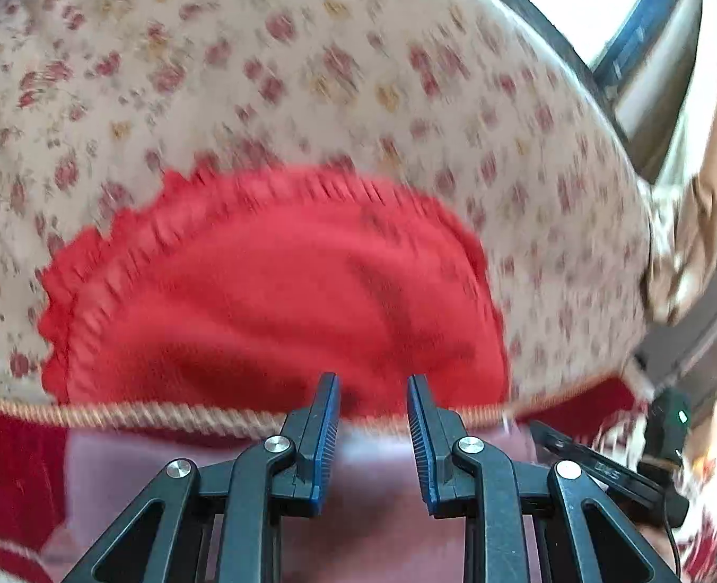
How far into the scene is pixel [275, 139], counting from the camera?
It's roughly 23.5 centimetres from the lens.
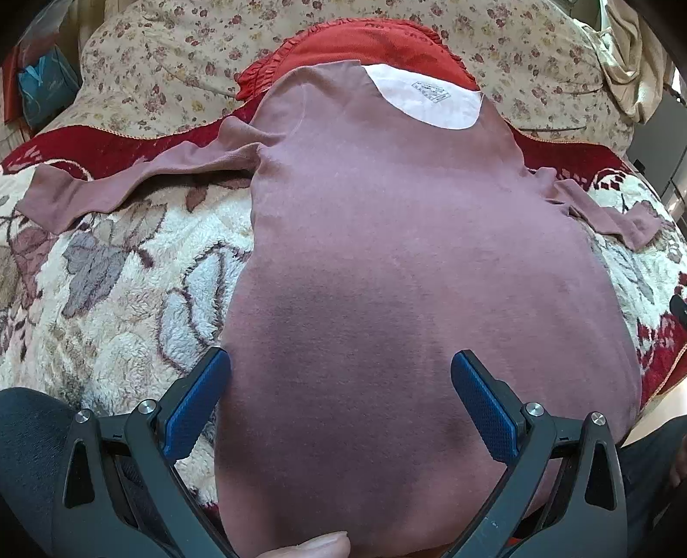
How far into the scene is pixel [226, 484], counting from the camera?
It's roughly 8.8 centimetres from the lens.
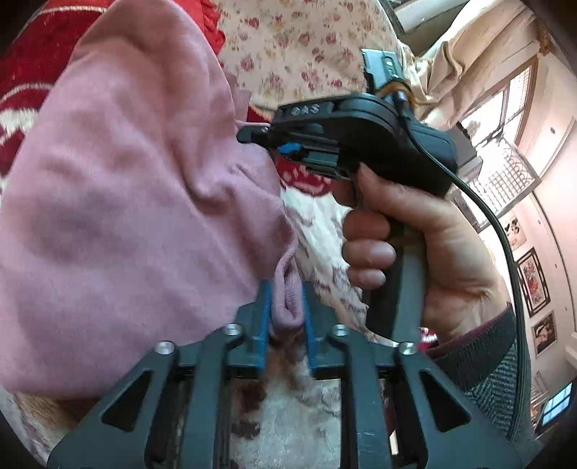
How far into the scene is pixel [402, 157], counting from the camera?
It's roughly 10.9 centimetres from the lens.
